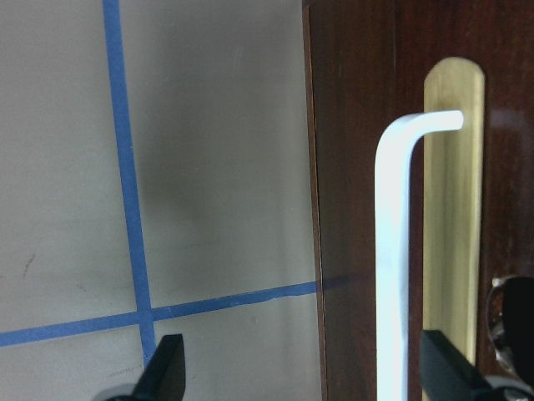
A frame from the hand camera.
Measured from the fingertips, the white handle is 0.090 metres away.
